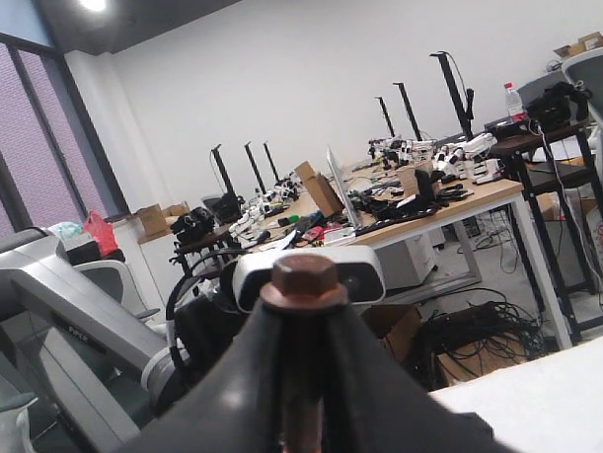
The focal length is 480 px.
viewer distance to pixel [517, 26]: 459.3 cm
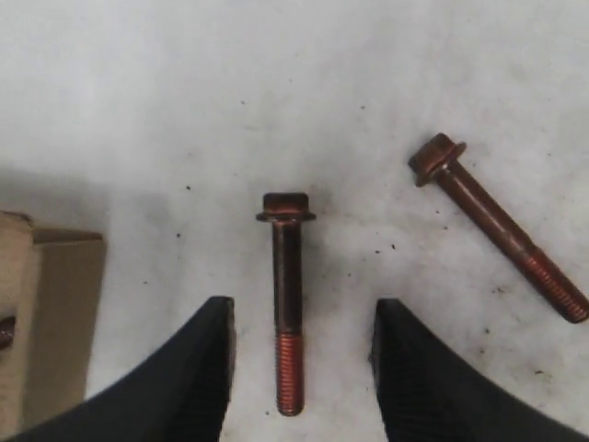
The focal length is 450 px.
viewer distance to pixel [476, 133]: 15.7 cm
